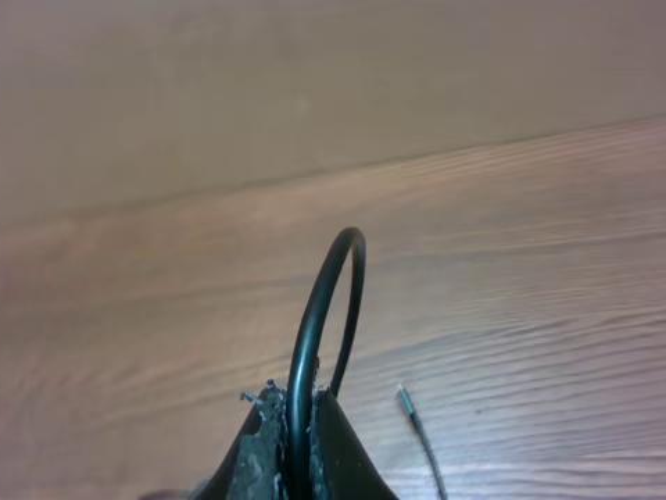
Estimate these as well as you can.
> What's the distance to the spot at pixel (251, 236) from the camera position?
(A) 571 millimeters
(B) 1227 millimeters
A
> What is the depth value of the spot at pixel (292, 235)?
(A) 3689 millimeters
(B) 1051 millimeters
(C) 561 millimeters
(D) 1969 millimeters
C
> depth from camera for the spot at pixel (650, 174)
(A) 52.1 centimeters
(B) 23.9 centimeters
A
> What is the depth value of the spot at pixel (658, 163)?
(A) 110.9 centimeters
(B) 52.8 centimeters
B
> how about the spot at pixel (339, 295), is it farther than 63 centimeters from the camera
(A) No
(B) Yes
A
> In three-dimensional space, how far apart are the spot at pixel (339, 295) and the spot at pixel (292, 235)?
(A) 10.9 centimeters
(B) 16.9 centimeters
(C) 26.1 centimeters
A
